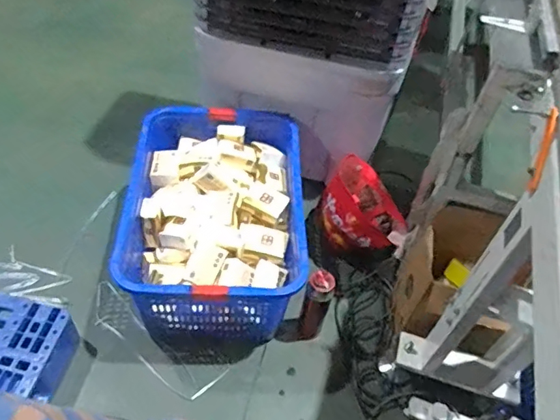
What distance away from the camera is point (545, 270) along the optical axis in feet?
2.499

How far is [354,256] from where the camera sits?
1.620 meters

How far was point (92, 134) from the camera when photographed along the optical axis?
201.3cm

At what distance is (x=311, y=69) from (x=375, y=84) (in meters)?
0.201

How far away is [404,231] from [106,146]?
47.66 inches

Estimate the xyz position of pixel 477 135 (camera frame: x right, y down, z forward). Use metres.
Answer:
(0.459, -0.174, 1.164)

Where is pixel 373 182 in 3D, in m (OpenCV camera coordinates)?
(0.302, -0.087, 1.604)

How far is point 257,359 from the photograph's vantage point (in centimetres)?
147.0

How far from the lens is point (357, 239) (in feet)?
5.257

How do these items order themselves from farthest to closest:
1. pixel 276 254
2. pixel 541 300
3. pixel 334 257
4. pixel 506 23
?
pixel 334 257 > pixel 276 254 > pixel 506 23 > pixel 541 300

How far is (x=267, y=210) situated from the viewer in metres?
1.448

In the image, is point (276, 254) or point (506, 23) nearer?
point (506, 23)

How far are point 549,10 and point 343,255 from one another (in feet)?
2.879

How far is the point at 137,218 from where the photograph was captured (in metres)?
1.372

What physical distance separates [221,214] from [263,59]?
0.506 metres

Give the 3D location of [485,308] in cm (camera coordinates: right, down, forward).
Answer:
(43.8, 20.9, 106.9)

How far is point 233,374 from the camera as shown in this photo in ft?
4.693

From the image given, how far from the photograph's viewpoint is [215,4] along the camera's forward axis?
56.65 inches

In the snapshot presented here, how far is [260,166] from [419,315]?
66.3 centimetres

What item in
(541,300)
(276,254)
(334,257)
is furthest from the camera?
(334,257)

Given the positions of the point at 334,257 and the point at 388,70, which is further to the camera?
the point at 334,257

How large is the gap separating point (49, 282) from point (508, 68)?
1.420 meters

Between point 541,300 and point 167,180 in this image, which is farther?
point 167,180
